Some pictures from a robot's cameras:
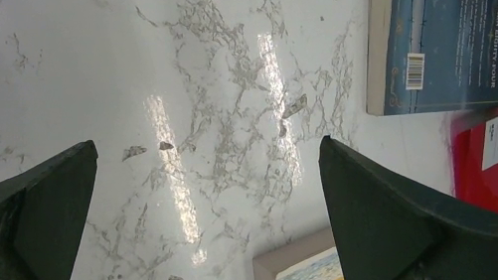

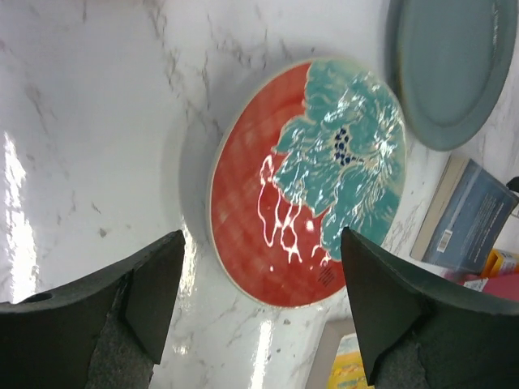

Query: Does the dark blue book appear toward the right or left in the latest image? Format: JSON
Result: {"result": "right"}
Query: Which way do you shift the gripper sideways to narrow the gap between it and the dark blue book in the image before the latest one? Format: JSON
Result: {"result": "right"}
